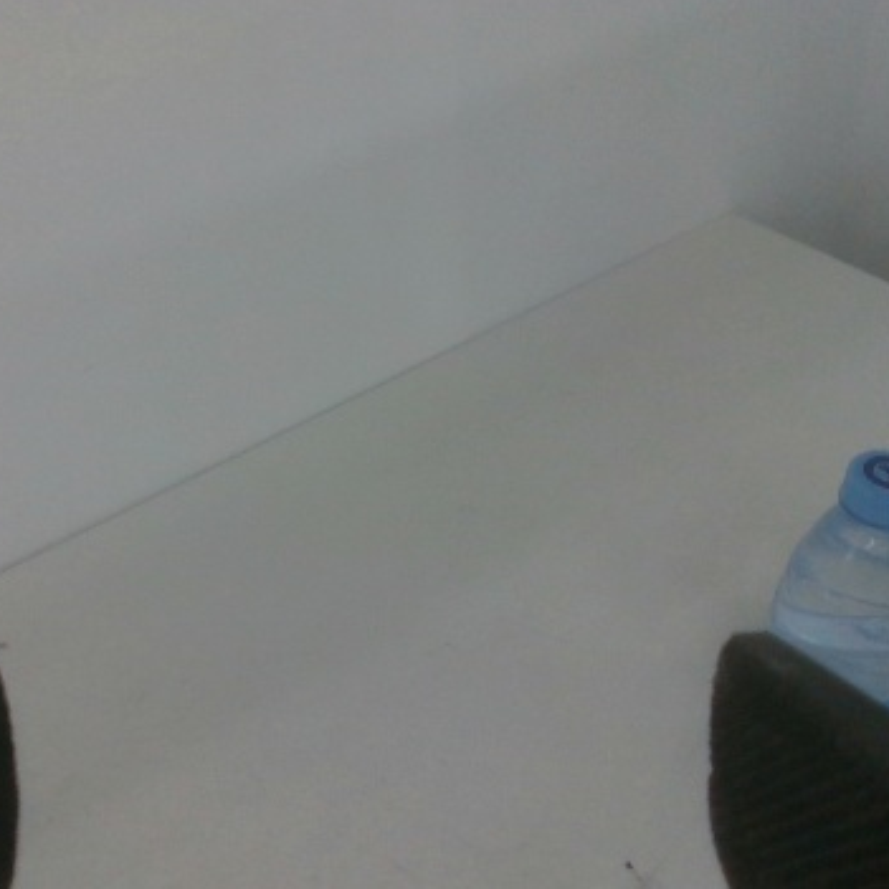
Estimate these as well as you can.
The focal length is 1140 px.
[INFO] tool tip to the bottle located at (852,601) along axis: 30.2 cm
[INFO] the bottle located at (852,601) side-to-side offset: right: 20.8 cm
